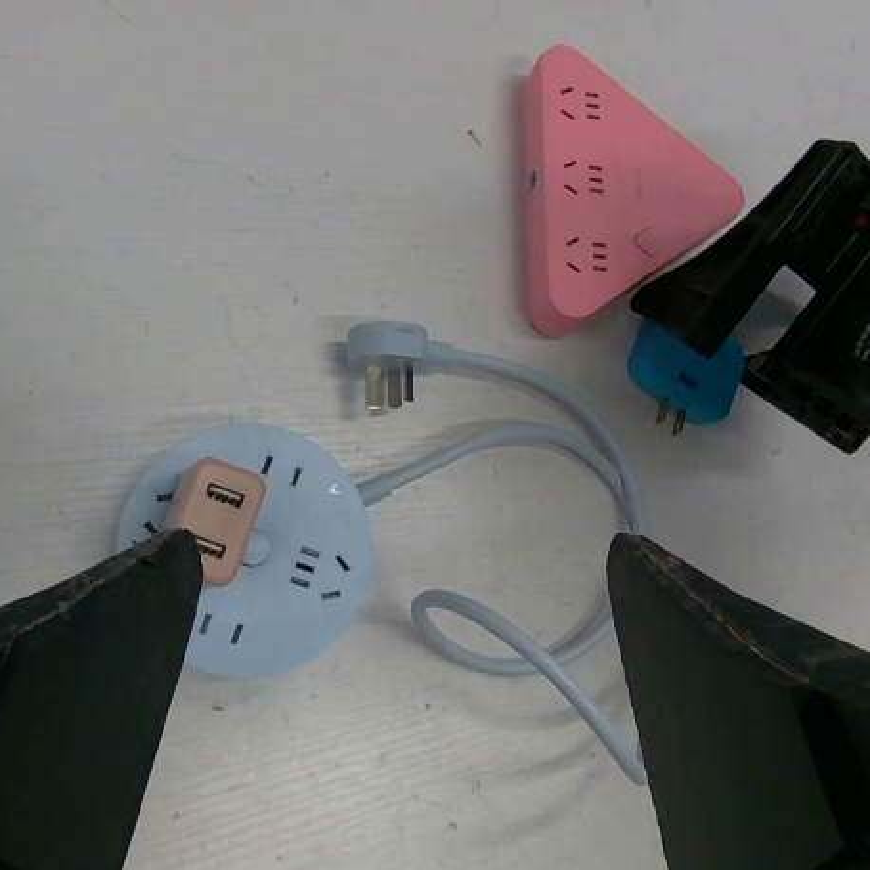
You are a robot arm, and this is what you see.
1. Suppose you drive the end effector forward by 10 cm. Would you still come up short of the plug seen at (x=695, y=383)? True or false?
True
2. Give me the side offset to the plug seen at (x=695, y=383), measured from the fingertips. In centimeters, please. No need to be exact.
Right: 15 cm
